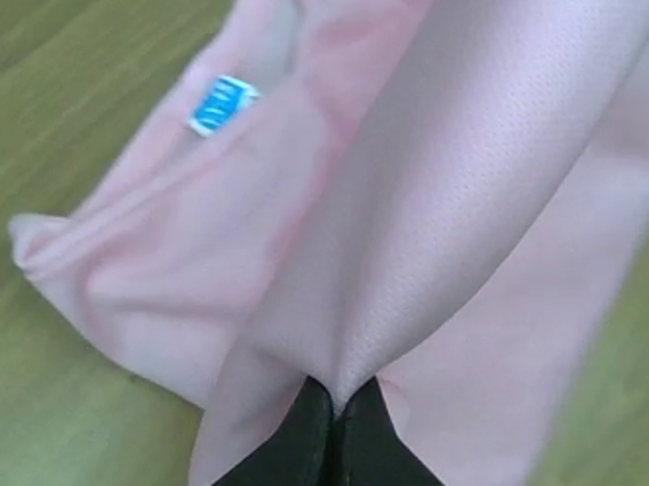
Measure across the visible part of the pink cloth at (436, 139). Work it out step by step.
True size ≈ 18.1 cm
Endpoints: (220, 33), (640, 240)
Apparent size = √((640 - 220)² + (240 - 33)²) = 468 px
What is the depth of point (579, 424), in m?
0.297
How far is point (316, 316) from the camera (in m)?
0.141
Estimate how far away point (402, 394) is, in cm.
26.7
